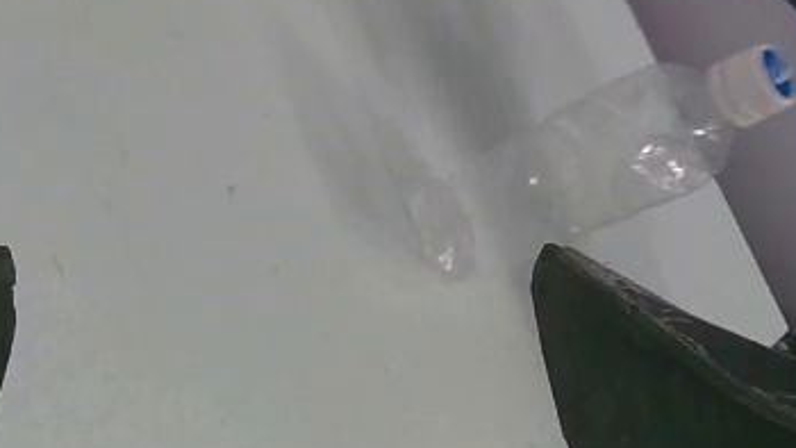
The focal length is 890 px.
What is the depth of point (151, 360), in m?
0.39
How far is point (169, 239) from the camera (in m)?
0.42
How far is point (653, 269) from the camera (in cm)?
67.0
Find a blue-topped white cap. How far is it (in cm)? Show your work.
Pixel: (753, 83)
Endpoints: (716, 103), (789, 67)
Apparent size = sqrt((789 - 716)^2 + (103 - 67)^2) = 81 px
Physical size ≈ 3.5 cm
Depth = focal length * physical size / apparent size = 890 * 3.5 / 81 = 38.5 cm
